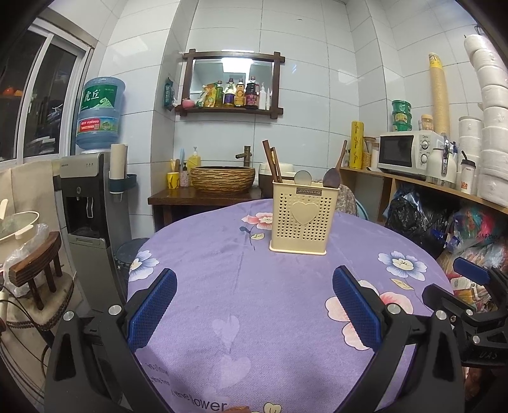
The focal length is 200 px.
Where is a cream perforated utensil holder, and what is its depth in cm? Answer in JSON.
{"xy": [304, 210], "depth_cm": 39.6}
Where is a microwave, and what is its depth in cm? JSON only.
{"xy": [404, 152], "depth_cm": 82.0}
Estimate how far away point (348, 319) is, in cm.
22.7
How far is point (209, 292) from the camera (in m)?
0.283
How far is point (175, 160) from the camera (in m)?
1.279
